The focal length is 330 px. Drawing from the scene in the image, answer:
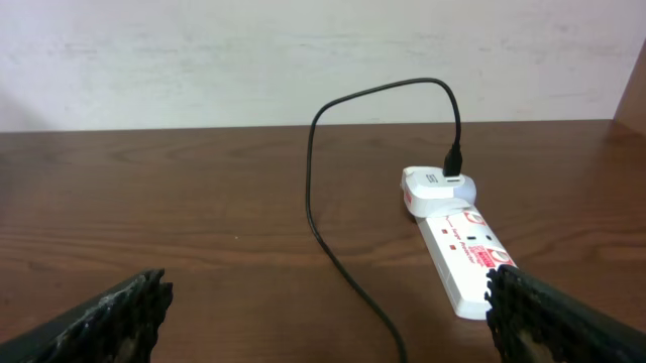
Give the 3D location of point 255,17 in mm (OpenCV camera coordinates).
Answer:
(-102, -259, 520)

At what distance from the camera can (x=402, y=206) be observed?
0.392m

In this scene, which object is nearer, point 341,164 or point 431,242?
point 431,242

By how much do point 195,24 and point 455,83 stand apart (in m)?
0.450

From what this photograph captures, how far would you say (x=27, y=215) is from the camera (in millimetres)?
404

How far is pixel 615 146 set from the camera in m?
0.515

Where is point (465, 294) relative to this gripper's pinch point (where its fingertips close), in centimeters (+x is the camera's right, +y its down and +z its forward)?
(11.7, 5.7, 16.5)

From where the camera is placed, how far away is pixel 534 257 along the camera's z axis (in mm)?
320

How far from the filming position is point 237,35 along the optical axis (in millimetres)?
534

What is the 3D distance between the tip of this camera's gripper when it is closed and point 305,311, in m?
0.194

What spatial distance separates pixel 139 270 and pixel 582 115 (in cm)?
75.9

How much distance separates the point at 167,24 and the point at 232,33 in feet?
0.343

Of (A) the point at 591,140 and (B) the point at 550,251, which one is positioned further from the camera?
(A) the point at 591,140

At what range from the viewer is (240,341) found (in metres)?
0.253

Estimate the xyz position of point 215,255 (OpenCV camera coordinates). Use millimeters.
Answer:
(-106, 77, 333)

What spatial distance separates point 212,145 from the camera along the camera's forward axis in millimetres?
554

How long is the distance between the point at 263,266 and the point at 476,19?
19.82 inches

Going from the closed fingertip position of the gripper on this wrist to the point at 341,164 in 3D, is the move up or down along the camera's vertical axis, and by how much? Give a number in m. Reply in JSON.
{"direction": "up", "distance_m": 0.057}

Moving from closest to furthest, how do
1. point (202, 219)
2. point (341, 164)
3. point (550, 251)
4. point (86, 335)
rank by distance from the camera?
point (86, 335)
point (550, 251)
point (202, 219)
point (341, 164)

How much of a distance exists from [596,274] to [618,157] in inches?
11.54

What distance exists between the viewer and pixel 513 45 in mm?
543

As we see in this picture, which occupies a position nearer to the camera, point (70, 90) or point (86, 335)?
point (86, 335)

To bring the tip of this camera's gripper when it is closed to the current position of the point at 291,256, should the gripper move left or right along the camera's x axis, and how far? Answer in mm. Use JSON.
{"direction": "left", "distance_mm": 28}

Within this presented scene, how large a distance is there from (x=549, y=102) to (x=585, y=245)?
0.366 meters

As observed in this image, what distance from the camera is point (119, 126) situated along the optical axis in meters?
0.613

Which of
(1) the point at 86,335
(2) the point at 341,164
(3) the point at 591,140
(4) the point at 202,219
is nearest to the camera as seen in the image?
(1) the point at 86,335

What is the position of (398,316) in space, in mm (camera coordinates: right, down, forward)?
(64, 111, 266)
